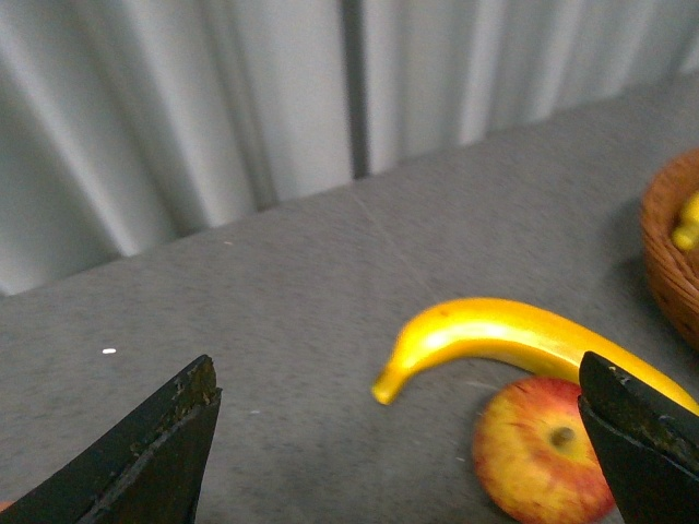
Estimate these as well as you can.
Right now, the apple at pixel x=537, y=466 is 142 millimetres from the gripper tips.
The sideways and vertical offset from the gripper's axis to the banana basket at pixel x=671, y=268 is 206 millimetres right and 74 millimetres down.
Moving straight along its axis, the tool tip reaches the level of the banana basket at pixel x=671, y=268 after 172 millimetres.
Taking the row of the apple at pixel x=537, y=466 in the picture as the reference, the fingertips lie above it.
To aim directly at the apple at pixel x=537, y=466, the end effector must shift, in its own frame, down.
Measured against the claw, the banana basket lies right.
